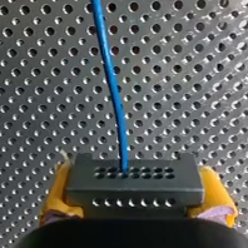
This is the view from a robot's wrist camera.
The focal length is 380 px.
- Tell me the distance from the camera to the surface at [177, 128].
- 39.9cm
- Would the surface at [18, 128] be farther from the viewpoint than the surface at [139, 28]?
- yep
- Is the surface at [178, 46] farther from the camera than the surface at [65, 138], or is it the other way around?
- the surface at [65, 138]
